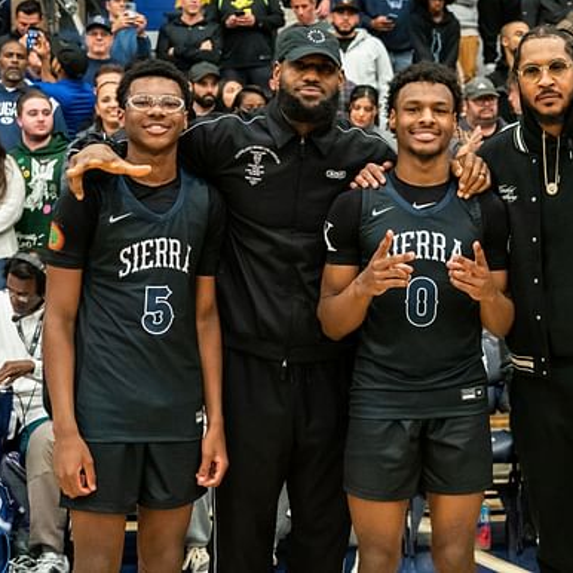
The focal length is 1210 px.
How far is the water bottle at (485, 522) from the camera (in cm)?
671.1
